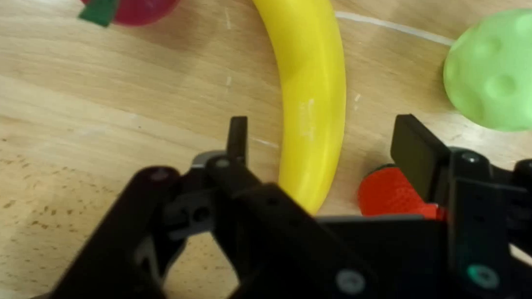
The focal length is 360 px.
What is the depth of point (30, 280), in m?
0.218
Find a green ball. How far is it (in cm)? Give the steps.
Pixel: (512, 64)
Edge pixels: (512, 10), (512, 131)
Span in the image = 131 - 10 = 121 px
Physical span ≈ 6.2 cm
Depth = focal length × physical span / span in the image = 360 × 6.2 / 121 = 18.4 cm
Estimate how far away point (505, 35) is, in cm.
17.8
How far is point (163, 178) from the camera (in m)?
0.107
